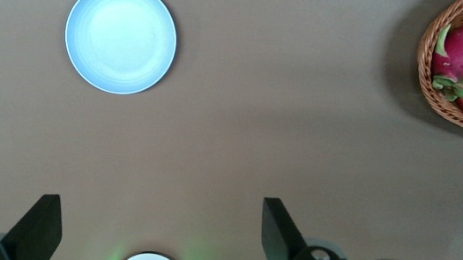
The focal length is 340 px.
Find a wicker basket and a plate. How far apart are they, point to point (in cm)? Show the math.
Wicker basket: at (446, 108), depth ≈ 57.3 cm
Plate: at (121, 35), depth ≈ 62.3 cm
Gap across the image ≈ 57.3 cm
Depth gap = 62.3 − 57.3 = 5.0 cm
Straight-line distance = √(gap across the image² + depth gap²) = √(57.3² + 5.0²) = 57.5 cm
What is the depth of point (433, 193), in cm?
68.1
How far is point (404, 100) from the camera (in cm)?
64.0
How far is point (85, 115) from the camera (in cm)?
67.0
